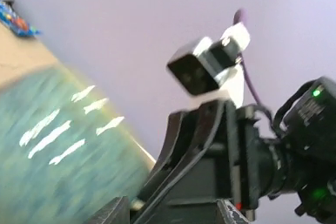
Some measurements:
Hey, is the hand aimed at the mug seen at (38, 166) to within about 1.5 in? no
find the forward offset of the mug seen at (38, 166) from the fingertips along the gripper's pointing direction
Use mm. 32 mm
